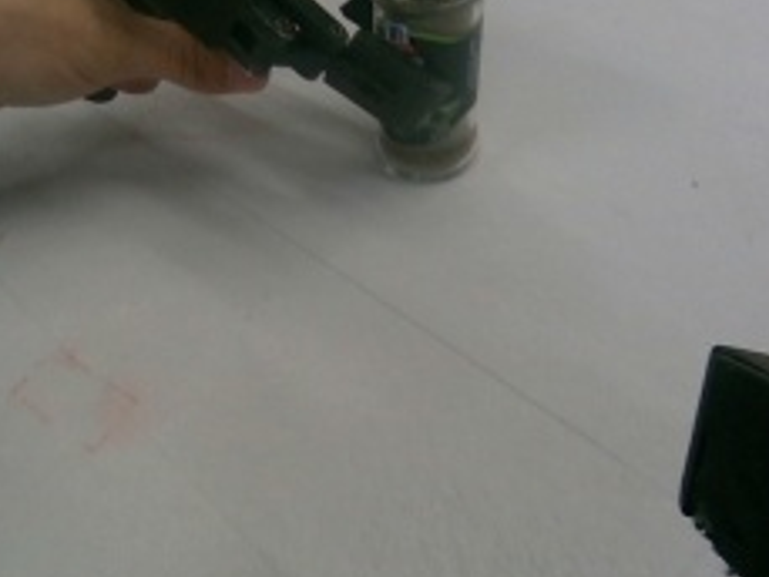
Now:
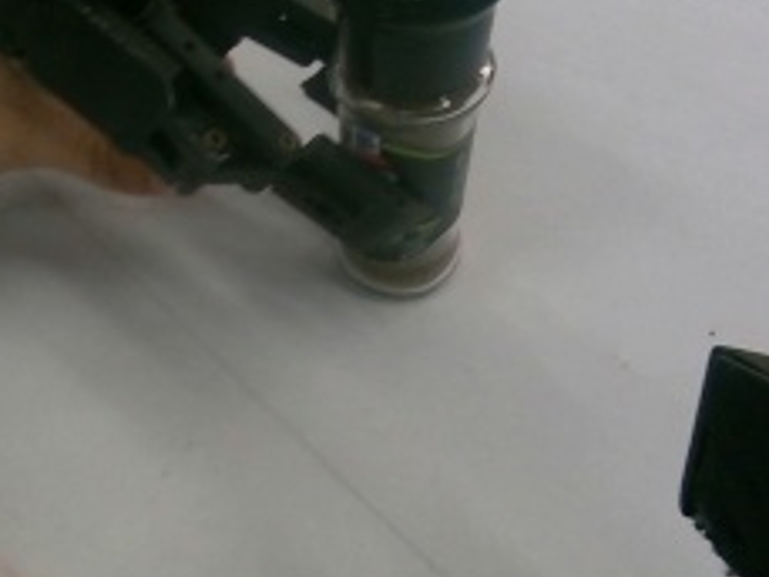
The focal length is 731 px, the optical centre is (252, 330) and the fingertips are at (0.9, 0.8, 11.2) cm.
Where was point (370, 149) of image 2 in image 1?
[400, 39]
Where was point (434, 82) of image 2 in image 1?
out of view
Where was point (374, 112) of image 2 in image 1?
[402, 4]
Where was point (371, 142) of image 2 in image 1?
[400, 32]
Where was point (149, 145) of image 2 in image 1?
[230, 36]
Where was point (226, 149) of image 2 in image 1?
[292, 31]
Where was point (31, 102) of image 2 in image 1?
[133, 21]
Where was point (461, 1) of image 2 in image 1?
out of view
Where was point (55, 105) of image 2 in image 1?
[151, 21]
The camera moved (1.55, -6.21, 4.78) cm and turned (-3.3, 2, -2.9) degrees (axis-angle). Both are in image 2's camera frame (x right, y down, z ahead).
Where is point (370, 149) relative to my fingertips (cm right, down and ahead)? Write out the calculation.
Same point in image 1: (400, 39)
Lens distortion: small
Corrected for the turn = (400, 39) rotated by (3.3, -2, 2.9) degrees = (393, -1)
Disparity in y = -1 − 149 = -150 px
Pixels from centre = -1 − 330 = -331 px
Depth = (focal length × move down − pixels from centre × move ahead) / disparity = (731 × (-6.21) − (-331) × 4.78) / (-150) = (-4539.51 − (-1582.18)) / (-150) = -2957.33 / (-150) = 19.7 cm
Right of the camera = (x − centre x) × depth / focal length = (370 − 252) × 19.7 / 731 = 3.2 cm
Down from the camera = (y − centre y) × depth / focal length = (149 − 330) × 19.7 / 731 = -4.9 cm
Offset = (right, down, depth) − fingertips = (3.2, -4.9, 19.7) − (0.9, 0.8, 11.2) = (2.3, -5.7, 8.5) cm
If I closed now, would that point be between the fingertips? no
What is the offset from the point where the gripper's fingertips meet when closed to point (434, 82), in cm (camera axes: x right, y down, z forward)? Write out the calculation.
Same point in image 1: out of view, so can't triangulate
Depth ≈ 16.9 cm
Right of the camera = (x − centre x) × depth / focal length = (434 − 252) × 16.9 / 731 = 4.2 cm
Down from the camera = (y − centre y) × depth / focal length = (82 − 330) × 16.9 / 731 = -5.7 cm
Offset = (right, down, depth) − fingertips = (4.2, -5.7, 16.9) − (0.9, 0.8, 11.2) = (3.3, -6.5, 5.7) cm
If I closed now, would that point be between the fingertips? no
